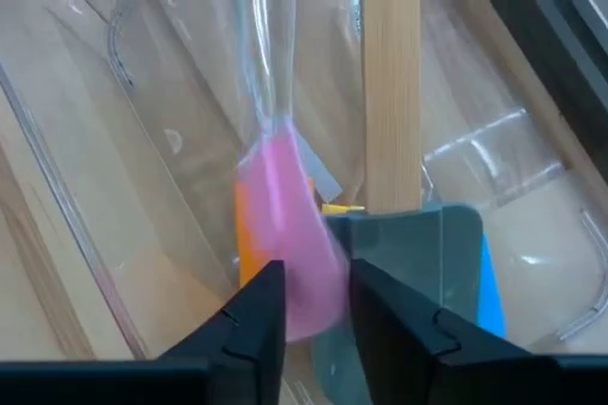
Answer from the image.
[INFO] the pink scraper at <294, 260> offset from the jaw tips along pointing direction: 0.5cm.
